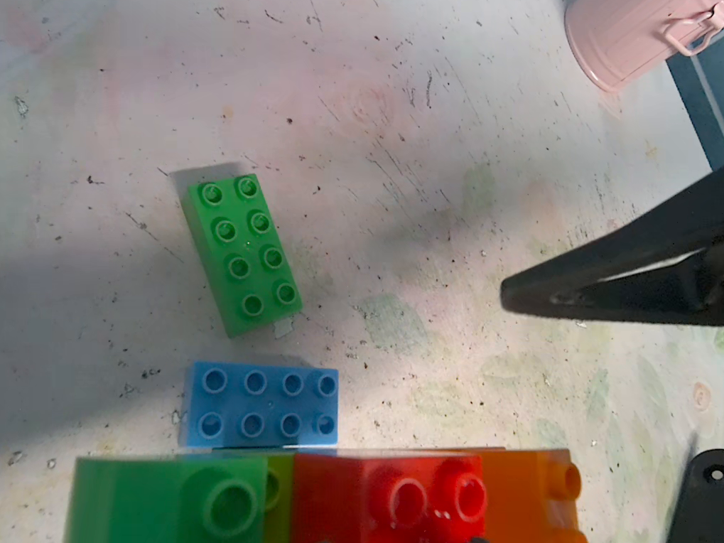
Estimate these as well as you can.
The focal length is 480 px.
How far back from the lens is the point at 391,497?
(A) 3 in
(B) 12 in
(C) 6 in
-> A
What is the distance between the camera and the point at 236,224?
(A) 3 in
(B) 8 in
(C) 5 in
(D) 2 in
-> B
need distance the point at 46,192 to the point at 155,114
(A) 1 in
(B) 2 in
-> B
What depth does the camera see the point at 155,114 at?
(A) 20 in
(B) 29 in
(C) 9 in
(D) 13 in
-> C
